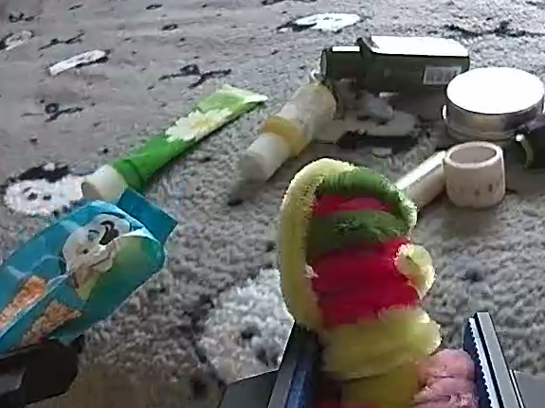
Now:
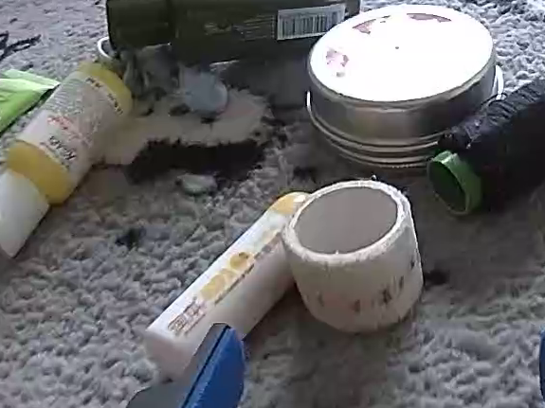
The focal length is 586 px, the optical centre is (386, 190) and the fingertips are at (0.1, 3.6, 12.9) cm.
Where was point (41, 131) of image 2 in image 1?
[291, 114]
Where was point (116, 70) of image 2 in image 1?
[329, 89]
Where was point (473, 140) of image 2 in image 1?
[531, 130]
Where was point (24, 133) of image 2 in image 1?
[278, 113]
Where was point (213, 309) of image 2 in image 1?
[411, 190]
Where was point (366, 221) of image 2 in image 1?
[482, 155]
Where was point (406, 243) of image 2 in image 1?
[500, 166]
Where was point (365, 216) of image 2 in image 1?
[481, 154]
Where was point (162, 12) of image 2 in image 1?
[358, 61]
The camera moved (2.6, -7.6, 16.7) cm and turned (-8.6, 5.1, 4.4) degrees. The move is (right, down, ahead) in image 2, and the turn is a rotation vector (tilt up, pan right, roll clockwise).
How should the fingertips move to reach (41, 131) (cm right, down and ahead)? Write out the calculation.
In image 1: (291, 114)
Lens distortion: too large to triangulate
Depth by eye ≈ 18.5 cm
Right of the camera ≈ -12.5 cm
Down from the camera ≈ -2.2 cm
Offset = (right, down, depth) - fingertips = (-12.5, -2.2, 18.5) - (0.1, 3.6, 12.9) = (-12.6, -5.8, 5.6) cm
Between the fingers? no
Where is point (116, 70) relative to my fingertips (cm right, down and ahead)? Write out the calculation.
In image 1: (329, 89)
Lens distortion: too large to triangulate
Depth by eye ≈ 21.6 cm
Right of the camera ≈ -11.0 cm
Down from the camera ≈ -4.9 cm
Offset = (right, down, depth) - fingertips = (-11.0, -4.9, 21.6) - (0.1, 3.6, 12.9) = (-11.1, -8.5, 8.7) cm
Between the fingers? no
